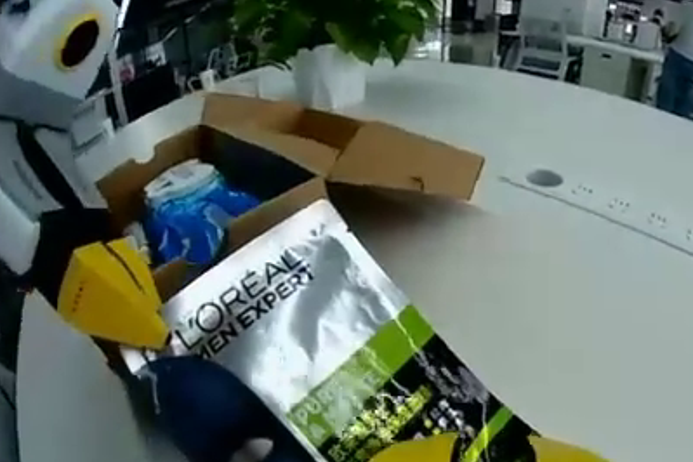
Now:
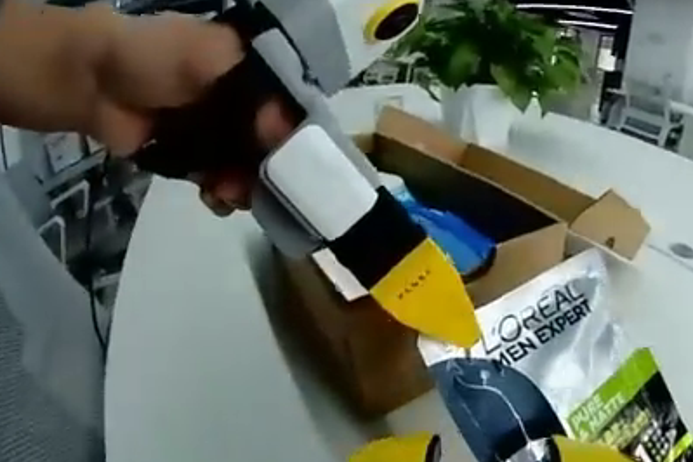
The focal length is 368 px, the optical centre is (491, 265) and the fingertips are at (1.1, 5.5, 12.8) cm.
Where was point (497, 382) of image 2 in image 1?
[191, 382]
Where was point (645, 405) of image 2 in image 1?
[424, 378]
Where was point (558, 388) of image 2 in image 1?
[270, 378]
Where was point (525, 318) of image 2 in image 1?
[228, 302]
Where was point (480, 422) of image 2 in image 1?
[177, 429]
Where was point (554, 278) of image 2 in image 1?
[264, 249]
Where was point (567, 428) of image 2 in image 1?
[288, 424]
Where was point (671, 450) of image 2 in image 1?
[481, 432]
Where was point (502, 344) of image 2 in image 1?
[204, 336]
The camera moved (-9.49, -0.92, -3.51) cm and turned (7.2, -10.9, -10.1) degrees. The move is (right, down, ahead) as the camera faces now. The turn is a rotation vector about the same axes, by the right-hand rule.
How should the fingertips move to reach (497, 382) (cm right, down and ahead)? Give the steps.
Match in image 1: (191, 382)
Lens distortion: too large to triangulate
Depth ≈ 14.5 cm
Right of the camera ≈ 0.2 cm
Down from the camera ≈ 4.8 cm
Offset = (right, down, depth) − fingertips = (0.2, 4.8, 14.5) − (1.1, 5.5, 12.8) = (-0.9, -0.7, 1.7) cm
If I closed now, would that point be between the fingertips? no
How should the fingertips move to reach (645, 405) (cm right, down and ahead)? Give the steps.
Match in image 1: (424, 378)
Lens distortion: too large to triangulate
Depth ≈ 16.8 cm
Right of the camera ≈ 7.9 cm
Down from the camera ≈ 7.2 cm
Offset = (right, down, depth) − fingertips = (7.9, 7.2, 16.8) − (1.1, 5.5, 12.8) = (6.8, 1.7, 4.0) cm
If I closed now, would that point be between the fingertips? no
